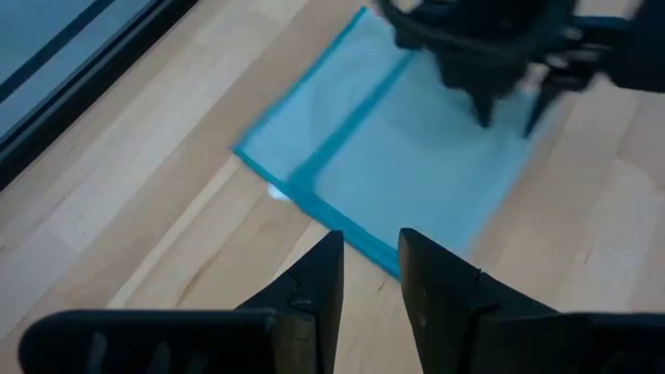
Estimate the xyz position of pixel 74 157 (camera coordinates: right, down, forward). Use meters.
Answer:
(-0.235, -0.030, 0.299)

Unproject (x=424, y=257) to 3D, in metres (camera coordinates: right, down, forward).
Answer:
(0.022, 0.016, 0.083)

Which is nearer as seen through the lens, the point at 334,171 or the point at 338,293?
the point at 338,293

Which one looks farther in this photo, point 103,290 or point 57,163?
point 57,163

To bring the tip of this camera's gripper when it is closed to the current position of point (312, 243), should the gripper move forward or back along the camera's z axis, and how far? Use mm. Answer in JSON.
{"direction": "forward", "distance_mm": 163}

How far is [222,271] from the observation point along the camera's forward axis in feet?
0.87

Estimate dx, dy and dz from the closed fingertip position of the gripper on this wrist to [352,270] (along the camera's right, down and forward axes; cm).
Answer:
(0.4, 4.4, 15.5)

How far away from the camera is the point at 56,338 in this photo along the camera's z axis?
3.5 cm

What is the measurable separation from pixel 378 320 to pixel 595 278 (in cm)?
17.5

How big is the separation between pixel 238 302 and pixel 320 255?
198mm

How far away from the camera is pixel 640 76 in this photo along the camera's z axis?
0.20 meters

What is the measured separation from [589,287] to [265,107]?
0.31 m

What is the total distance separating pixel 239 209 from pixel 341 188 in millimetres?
87

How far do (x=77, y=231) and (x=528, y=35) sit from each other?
355mm

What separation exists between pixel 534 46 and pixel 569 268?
0.591 ft

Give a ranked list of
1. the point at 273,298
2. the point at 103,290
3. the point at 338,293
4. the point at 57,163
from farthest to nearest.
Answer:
the point at 57,163 → the point at 103,290 → the point at 338,293 → the point at 273,298

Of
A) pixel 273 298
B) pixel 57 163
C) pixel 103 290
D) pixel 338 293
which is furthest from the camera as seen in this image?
pixel 57 163

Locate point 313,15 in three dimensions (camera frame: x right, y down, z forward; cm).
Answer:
(-2.4, -18.8, 35.7)

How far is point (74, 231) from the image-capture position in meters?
0.28

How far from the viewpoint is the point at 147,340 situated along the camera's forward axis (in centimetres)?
3.5

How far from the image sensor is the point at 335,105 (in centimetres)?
31.7

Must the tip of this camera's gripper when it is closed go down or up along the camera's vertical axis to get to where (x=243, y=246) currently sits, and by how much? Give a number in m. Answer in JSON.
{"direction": "down", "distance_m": 0.026}

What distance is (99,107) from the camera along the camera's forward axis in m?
0.32

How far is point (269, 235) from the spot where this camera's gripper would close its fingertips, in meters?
0.18

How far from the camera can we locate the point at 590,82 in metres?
0.22

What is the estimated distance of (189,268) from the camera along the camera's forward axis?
26.6cm

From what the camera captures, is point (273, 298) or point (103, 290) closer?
point (273, 298)
